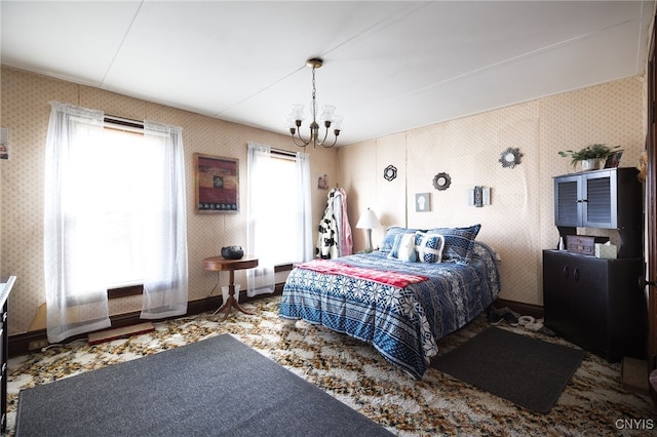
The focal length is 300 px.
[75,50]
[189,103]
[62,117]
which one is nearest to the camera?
[75,50]

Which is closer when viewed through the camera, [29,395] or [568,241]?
[29,395]

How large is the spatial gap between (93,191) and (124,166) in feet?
1.37

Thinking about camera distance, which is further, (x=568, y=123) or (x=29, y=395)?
(x=568, y=123)

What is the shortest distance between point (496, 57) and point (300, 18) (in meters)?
1.70

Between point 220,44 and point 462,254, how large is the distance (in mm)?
3101

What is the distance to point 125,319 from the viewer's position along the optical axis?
3.34m

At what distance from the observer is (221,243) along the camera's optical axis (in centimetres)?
413

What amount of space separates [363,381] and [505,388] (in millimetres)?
999

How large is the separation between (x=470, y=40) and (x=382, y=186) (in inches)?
114

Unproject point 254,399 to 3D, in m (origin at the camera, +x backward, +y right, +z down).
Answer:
(-2.06, -0.51, 1.23)

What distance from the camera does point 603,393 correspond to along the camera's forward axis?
209 centimetres

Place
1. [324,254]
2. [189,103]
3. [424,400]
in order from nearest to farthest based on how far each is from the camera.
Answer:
[424,400], [189,103], [324,254]

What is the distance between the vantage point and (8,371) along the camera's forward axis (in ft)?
8.13

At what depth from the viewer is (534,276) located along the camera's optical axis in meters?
3.54

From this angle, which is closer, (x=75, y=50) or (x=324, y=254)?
(x=75, y=50)

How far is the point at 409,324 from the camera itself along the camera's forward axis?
2281 mm

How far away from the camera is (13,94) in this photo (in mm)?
2744

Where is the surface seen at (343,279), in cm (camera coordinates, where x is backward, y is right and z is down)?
(-282, 14, 57)

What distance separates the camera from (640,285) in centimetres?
246

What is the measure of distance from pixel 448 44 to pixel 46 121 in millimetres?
3700

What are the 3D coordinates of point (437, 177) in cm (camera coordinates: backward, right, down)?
(-434, 157, -58)

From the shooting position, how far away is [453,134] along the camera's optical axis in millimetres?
4199
